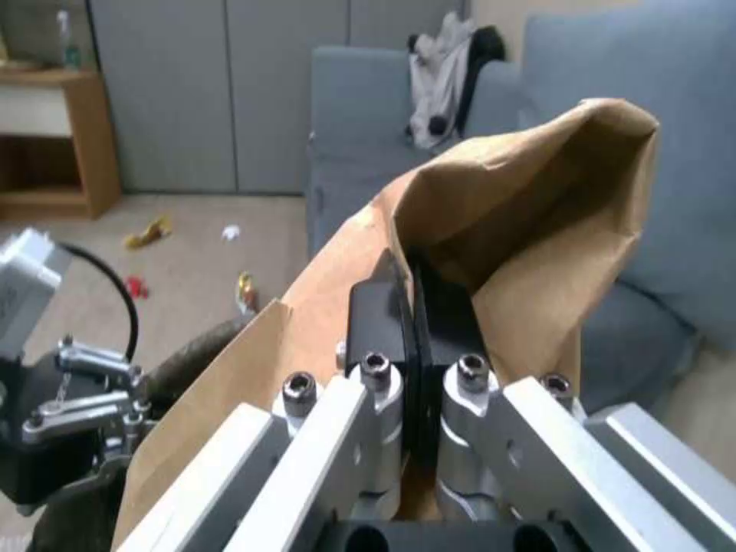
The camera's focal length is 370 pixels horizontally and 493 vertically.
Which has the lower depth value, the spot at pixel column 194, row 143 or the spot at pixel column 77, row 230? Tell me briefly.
The spot at pixel column 77, row 230, I think.
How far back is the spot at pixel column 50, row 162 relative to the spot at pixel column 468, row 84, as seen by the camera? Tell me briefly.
By about 0.24 m.
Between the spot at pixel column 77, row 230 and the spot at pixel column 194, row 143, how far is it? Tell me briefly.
Roughly 0.57 m.
